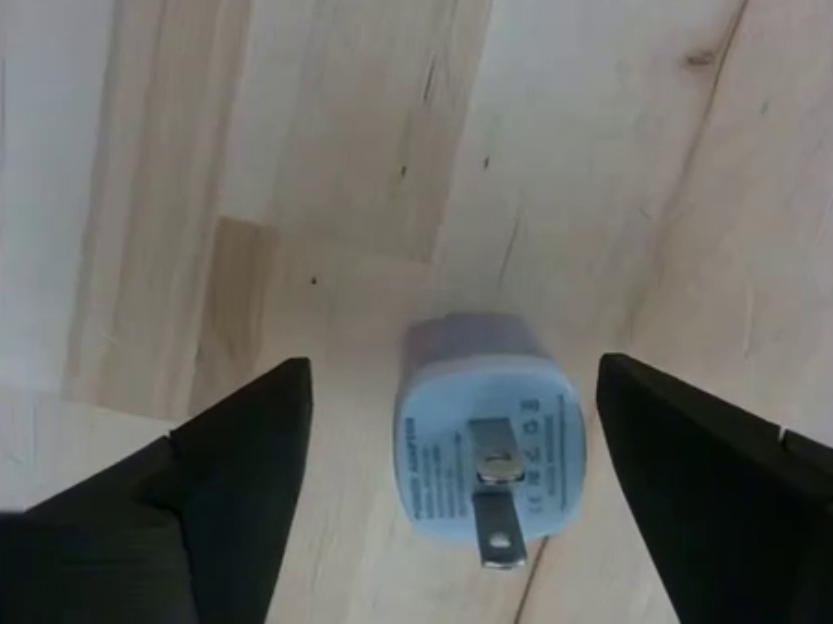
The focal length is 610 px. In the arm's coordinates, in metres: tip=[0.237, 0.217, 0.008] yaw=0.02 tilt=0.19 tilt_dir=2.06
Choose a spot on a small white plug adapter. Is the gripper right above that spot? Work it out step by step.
Small white plug adapter: pixel (484, 444)
Spot straight below the gripper: (471, 387)
Offset right in the picture ~ 0.003 m
Offset up in the picture ~ -0.004 m
Picture right, in the arm's axes = (cos(yaw), sin(yaw)) = (cos(0.02), sin(0.02)) = (1.000, 0.020)
Picture up, in the arm's axes = (-sin(yaw), cos(yaw)) = (-0.020, 1.000)
Move = offset right * picture right + offset up * picture up = 0.003 * (1.000, 0.020) + (-0.004) * (-0.020, 1.000) = (0.003, -0.004) m
Target = tip + move = (0.237, 0.217) + (0.003, -0.004) = (0.240, 0.213) m
Distance to move = sqrt(0.003**2 + (-0.004)**2) = 0.005 m
Lined up (within 0.02 m)? 0.005 < 0.02, so yes
